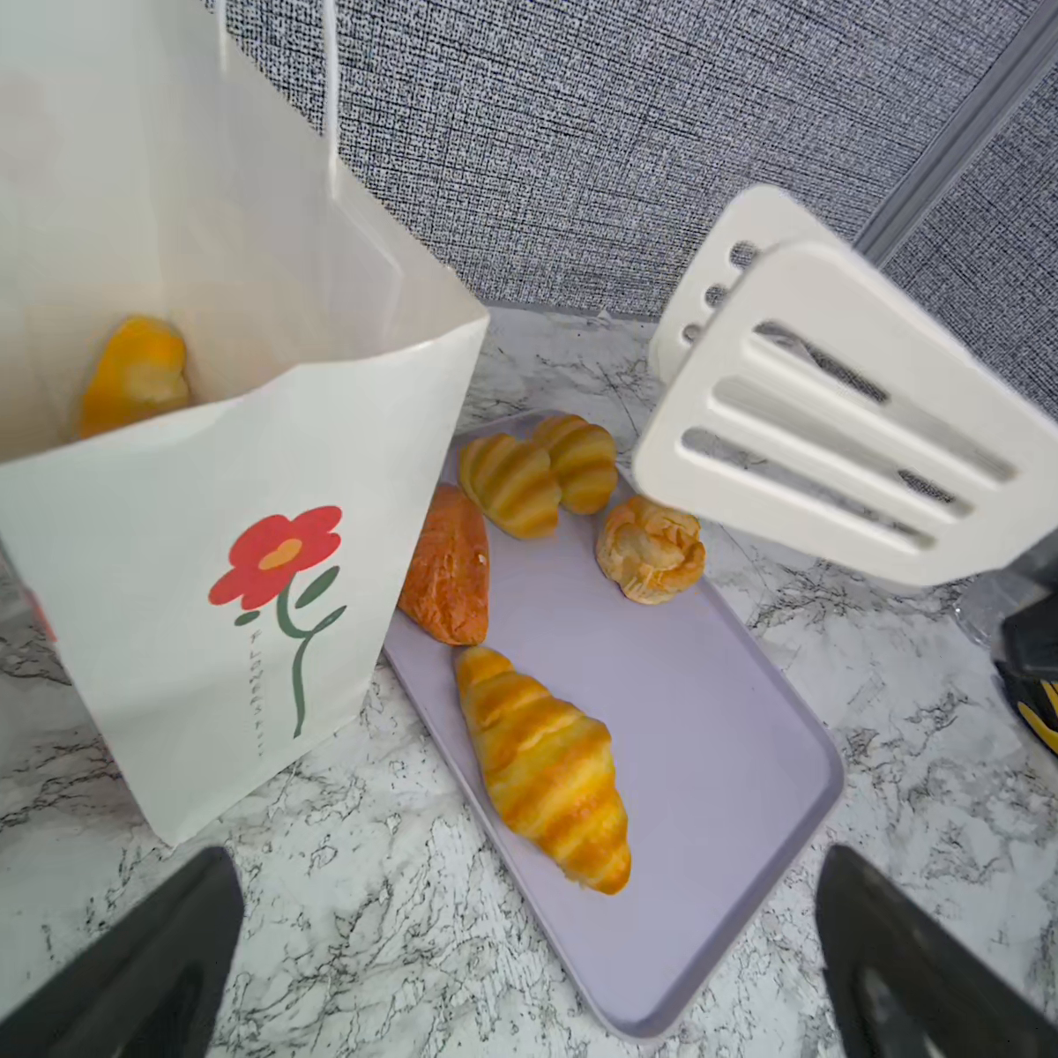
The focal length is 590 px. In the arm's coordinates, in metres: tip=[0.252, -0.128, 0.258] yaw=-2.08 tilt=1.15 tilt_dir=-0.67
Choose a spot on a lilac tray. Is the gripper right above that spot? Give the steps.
Lilac tray: at (729, 769)
Where the gripper would land: (334, 985)
Error right in the image ≈ 0.252 m
Error up in the image ≈ 0.120 m
Image right, in the arm's axes = (cos(yaw), sin(yaw)) = (cos(-2.08), sin(-2.08)) = (-0.487, -0.873)
Image up, in the arm's axes = (-sin(yaw), cos(yaw)) = (0.873, -0.487)
Move = error right × image right + error up × image up = 0.252 × (-0.487, -0.873) + 0.120 × (0.873, -0.487) = (-0.018, -0.278) m
Target = tip + move = (0.252, -0.128) + (-0.018, -0.278) = (0.234, -0.406) m
Length of the move = √((-0.018)² + (-0.278)²) = 0.279 m
Lined up (within 0.02 m)? 0.279 ≥ 0.02, so no
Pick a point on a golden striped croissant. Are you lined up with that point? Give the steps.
Golden striped croissant: at (547, 762)
Where the gripper would land: (334, 985)
Error right in the image ≈ 0.094 m
Error up in the image ≈ 0.094 m
Image right, in the arm's axes = (cos(yaw), sin(yaw)) = (cos(-2.08), sin(-2.08)) = (-0.487, -0.873)
Image up, in the arm's axes = (-sin(yaw), cos(yaw)) = (0.873, -0.487)
Move = error right × image right + error up × image up = 0.094 × (-0.487, -0.873) + 0.094 × (0.873, -0.487) = (0.036, -0.128) m
Target = tip + move = (0.252, -0.128) + (0.036, -0.128) = (0.288, -0.256) m
Length of the move = √(0.036² + (-0.128)²) = 0.133 m
Lined up (within 0.02 m)? 0.133 ≥ 0.02, so no
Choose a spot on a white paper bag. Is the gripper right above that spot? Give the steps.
White paper bag: at (35, 167)
Where the gripper would land: (334, 985)
Error right in the image ≈ -0.179 m
Error up in the image ≈ 0.237 m
Image right, in the arm's axes = (cos(yaw), sin(yaw)) = (cos(-2.08), sin(-2.08)) = (-0.487, -0.873)
Image up, in the arm's axes = (-sin(yaw), cos(yaw)) = (0.873, -0.487)
Move = error right × image right + error up × image up = -0.179 × (-0.487, -0.873) + 0.237 × (0.873, -0.487) = (0.294, 0.041) m
Target = tip + move = (0.252, -0.128) + (0.294, 0.041) = (0.546, -0.087) m
Length of the move = √(0.294² + 0.041²) = 0.297 m
Lined up (within 0.02 m)? 0.297 ≥ 0.02, so no
